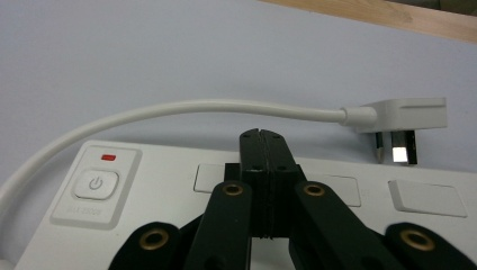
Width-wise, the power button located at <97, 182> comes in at 0.7 inches.
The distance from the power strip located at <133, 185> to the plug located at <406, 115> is 5.4 inches.
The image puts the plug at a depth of 4.8 inches.
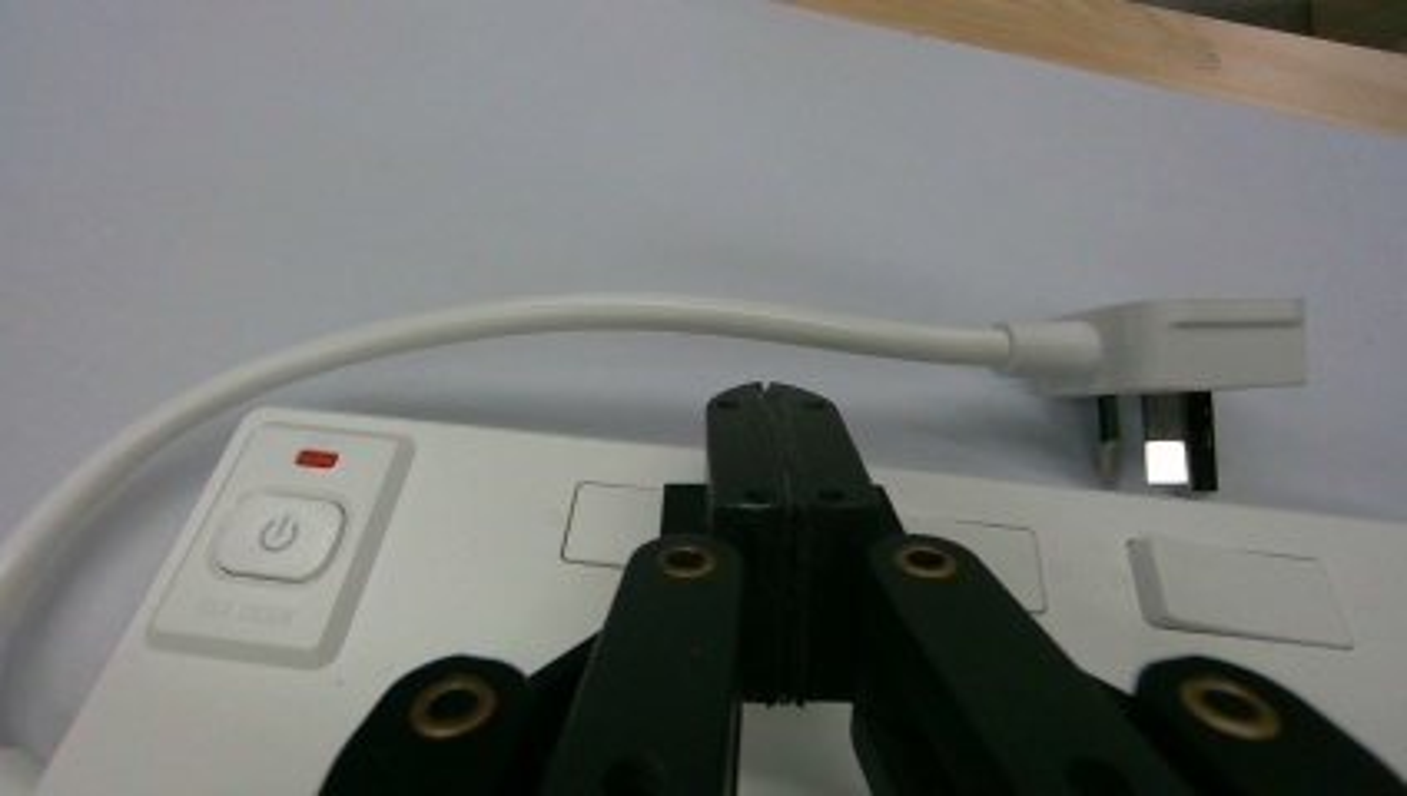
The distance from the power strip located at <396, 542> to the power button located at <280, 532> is 0.7 inches.
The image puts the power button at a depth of 4.4 inches.
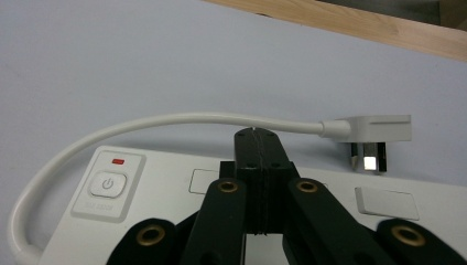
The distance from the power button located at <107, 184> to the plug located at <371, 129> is 6.0 inches.
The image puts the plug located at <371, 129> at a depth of 5.5 inches.
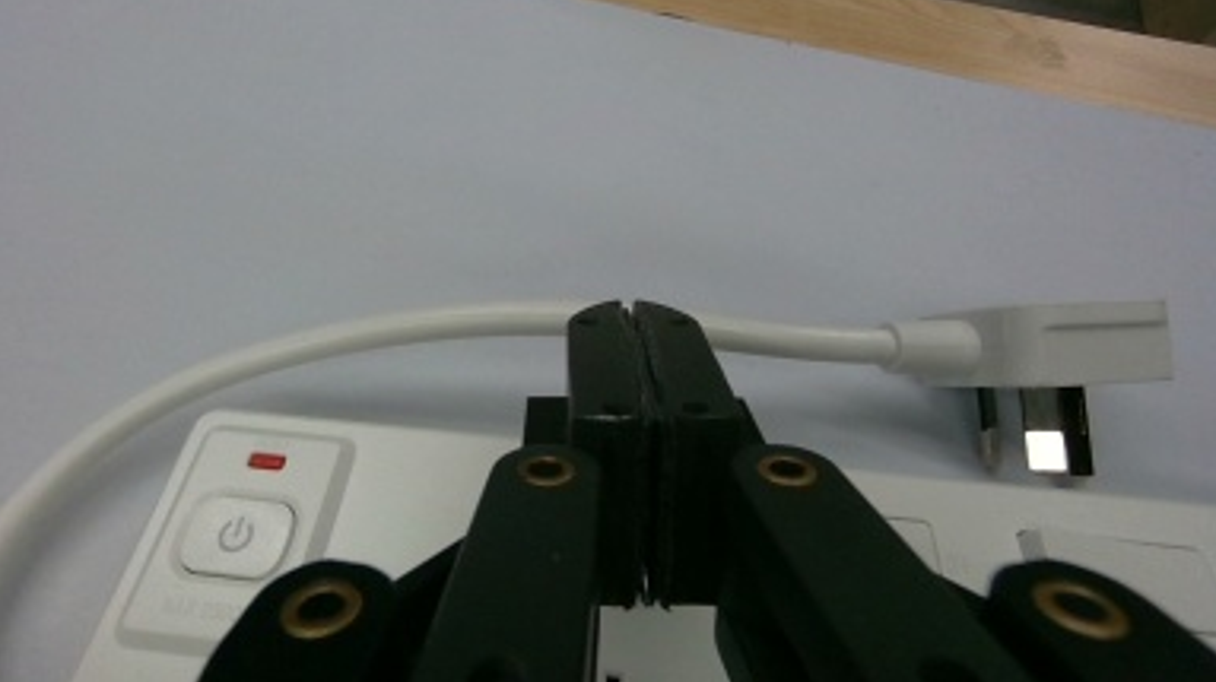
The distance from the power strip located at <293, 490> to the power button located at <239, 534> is 0.4 inches.
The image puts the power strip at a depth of 4.8 inches.
